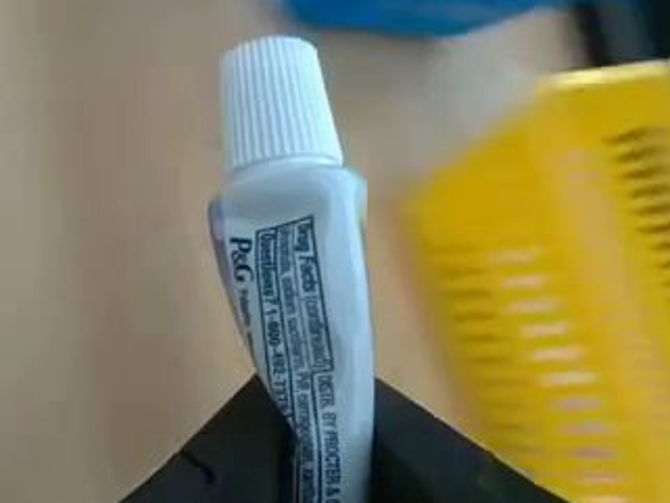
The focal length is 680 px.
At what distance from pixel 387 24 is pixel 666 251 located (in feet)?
0.438

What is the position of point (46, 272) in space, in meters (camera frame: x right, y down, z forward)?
(-0.059, 0.004, 0.135)

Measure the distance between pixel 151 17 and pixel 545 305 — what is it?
0.127 m

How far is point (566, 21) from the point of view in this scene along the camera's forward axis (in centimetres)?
34.6

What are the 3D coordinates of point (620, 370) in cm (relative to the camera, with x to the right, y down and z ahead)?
(7.0, 2.9, 17.5)

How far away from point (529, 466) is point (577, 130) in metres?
0.112

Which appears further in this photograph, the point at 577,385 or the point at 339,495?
the point at 577,385

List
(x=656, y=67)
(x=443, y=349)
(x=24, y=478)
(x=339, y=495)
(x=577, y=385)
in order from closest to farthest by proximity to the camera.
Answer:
(x=339, y=495), (x=24, y=478), (x=577, y=385), (x=443, y=349), (x=656, y=67)

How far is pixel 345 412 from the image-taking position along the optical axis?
0.084 m

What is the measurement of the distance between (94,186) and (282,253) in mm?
79

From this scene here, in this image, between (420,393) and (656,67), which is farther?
(656,67)

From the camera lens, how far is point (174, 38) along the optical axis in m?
0.176

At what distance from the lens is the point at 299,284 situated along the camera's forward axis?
86 mm

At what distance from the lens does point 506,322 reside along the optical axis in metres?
0.198

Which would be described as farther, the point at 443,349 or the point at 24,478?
the point at 443,349

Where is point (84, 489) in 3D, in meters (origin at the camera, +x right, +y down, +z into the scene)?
(-0.049, 0.047, 0.128)

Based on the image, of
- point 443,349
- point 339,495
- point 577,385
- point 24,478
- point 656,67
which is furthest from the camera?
point 656,67

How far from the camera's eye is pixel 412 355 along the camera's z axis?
20.6 centimetres

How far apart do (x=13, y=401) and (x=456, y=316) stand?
0.132 meters

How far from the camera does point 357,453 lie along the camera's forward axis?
8.4 centimetres

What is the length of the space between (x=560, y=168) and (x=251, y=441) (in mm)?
126

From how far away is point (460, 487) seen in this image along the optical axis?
0.226ft

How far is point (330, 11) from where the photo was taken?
0.652 feet
